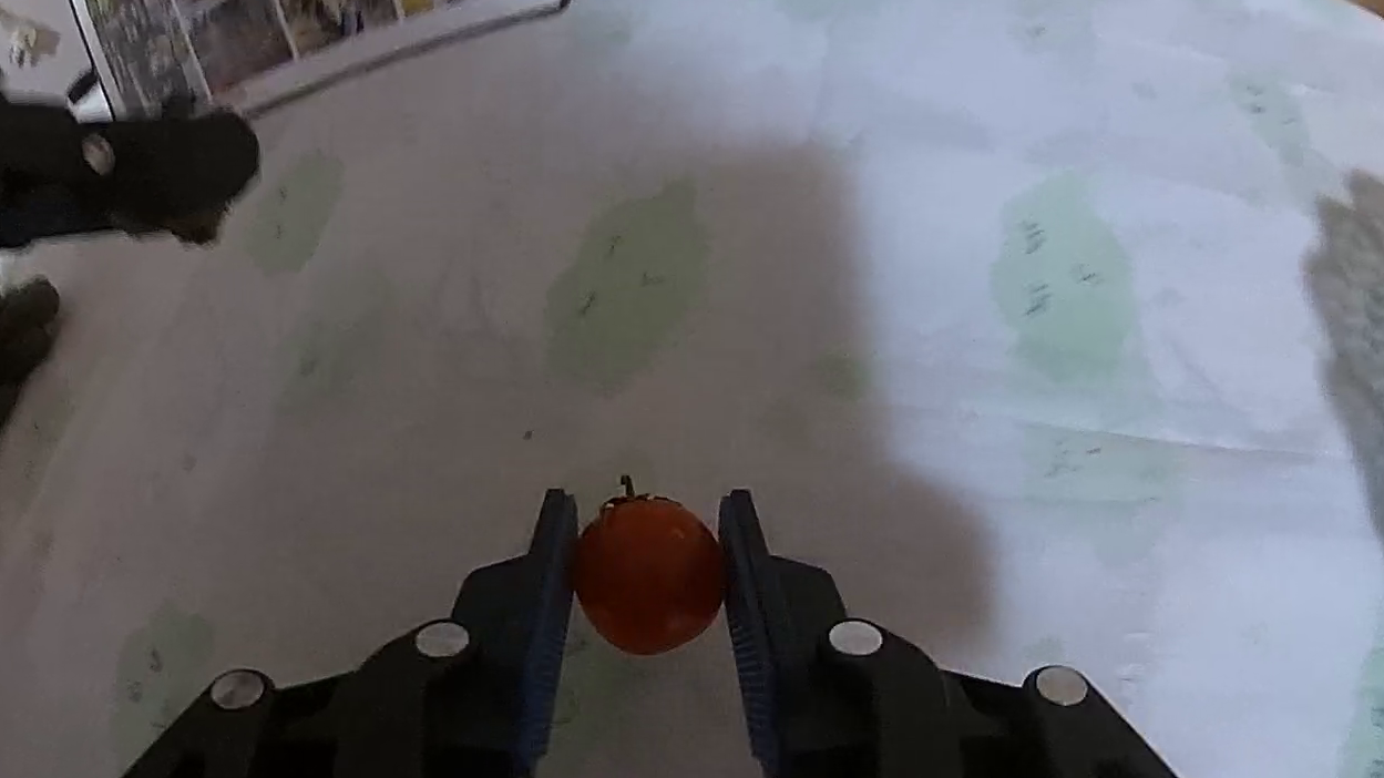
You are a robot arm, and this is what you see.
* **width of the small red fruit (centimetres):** 2.6
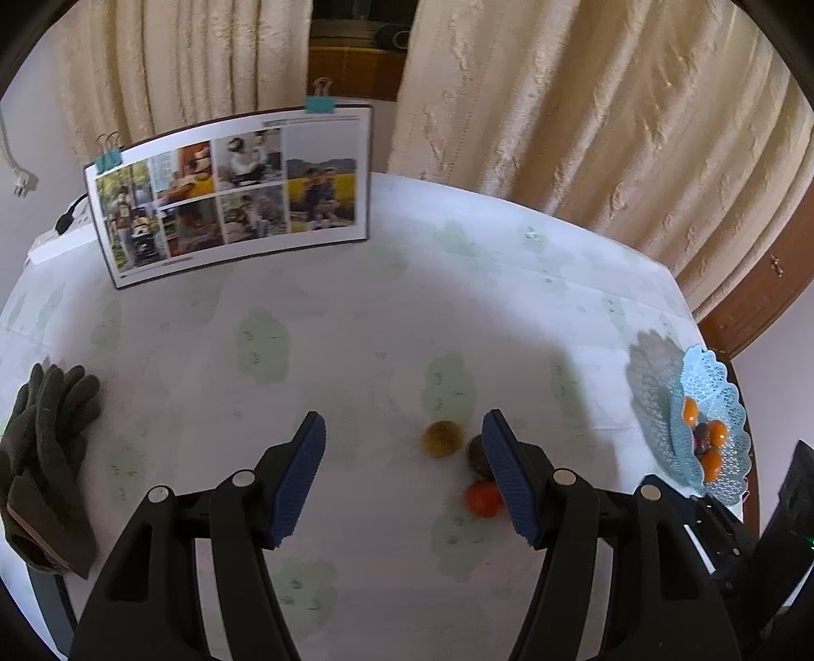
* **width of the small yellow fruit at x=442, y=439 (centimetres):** 2.9
